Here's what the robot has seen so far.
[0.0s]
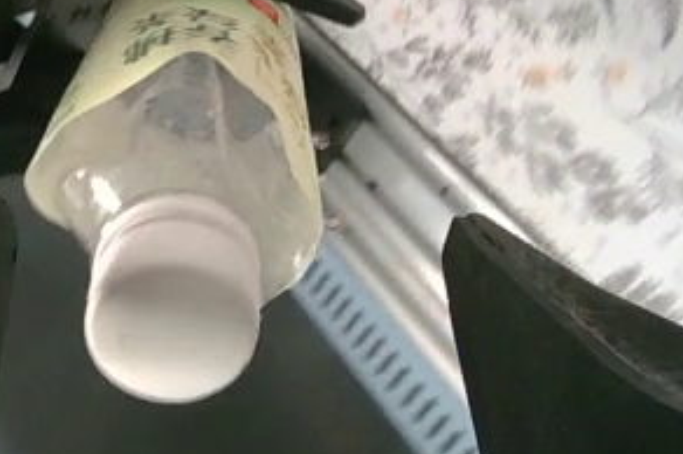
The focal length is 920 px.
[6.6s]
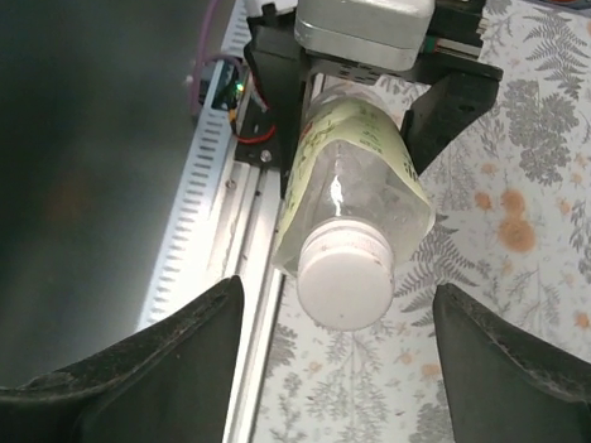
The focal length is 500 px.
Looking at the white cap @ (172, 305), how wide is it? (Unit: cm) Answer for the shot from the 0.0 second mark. 2.9
